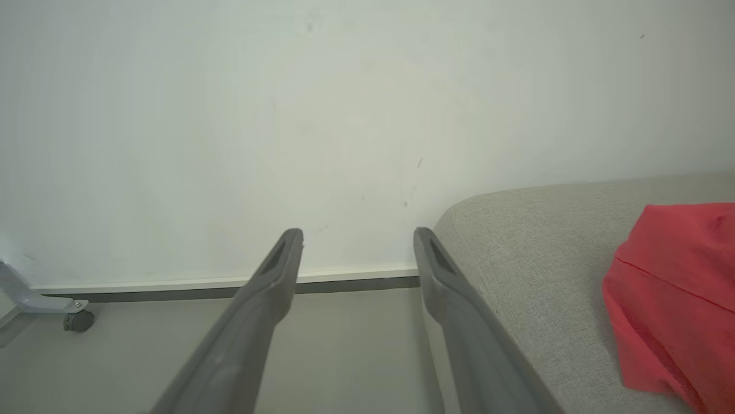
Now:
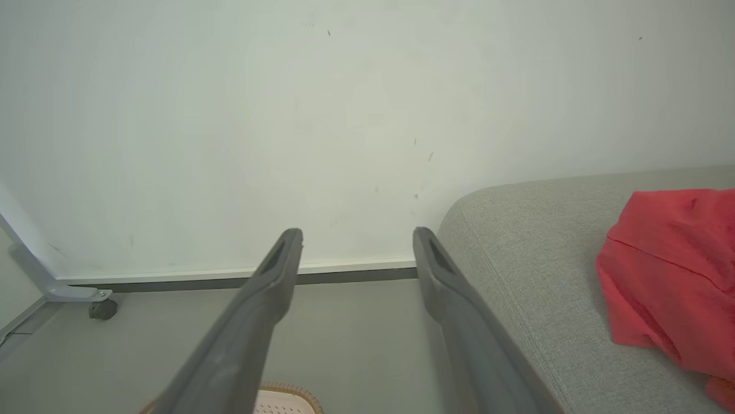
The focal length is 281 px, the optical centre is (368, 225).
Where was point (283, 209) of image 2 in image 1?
[266, 217]
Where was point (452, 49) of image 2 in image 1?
[442, 46]
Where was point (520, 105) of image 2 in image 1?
[515, 106]
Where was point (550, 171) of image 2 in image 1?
[548, 176]
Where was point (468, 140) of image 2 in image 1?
[460, 143]
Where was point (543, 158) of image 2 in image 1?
[540, 163]
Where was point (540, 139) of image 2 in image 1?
[536, 143]
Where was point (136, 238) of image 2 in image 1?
[112, 246]
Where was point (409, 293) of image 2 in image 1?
[401, 304]
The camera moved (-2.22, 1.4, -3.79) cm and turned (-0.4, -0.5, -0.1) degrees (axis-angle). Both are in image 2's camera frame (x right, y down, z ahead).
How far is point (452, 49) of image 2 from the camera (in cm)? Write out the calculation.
Same point in image 1: (442, 46)
Lens distortion: small
With the camera's turn undone = (442, 46) rotated by (0.4, 0.5, 0.1) degrees = (445, 43)
Parallax in x = 445 - 452 = -7 px, too small to triangulate
Depth by eye ≈ 48.3 cm
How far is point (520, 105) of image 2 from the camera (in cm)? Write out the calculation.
Same point in image 1: (515, 106)
Lens distortion: small
With the camera's turn undone = (515, 106) rotated by (0.4, 0.5, 0.1) degrees = (519, 103)
Parallax in y = 103 - 105 = -2 px, too small to triangulate
Depth by eye ≈ 52.4 cm
